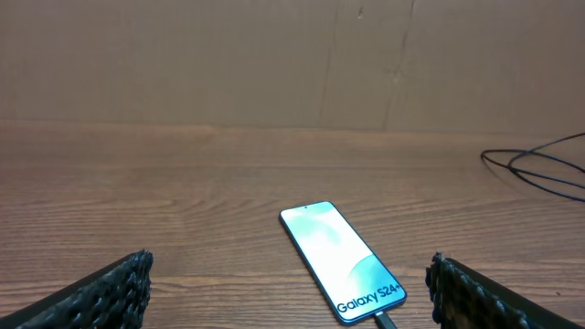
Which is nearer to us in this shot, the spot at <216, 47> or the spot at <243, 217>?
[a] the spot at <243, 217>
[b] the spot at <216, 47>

a

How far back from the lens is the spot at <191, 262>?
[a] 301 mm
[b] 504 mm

a

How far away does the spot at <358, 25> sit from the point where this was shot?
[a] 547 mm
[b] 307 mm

a

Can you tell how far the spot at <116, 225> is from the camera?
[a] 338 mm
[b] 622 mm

a

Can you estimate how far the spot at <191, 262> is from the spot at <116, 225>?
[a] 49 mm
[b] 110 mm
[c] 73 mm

b

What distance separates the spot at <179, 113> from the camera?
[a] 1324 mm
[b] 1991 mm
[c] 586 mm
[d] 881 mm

c

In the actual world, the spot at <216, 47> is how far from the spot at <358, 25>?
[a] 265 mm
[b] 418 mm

a

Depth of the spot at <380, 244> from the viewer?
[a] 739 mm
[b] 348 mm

b

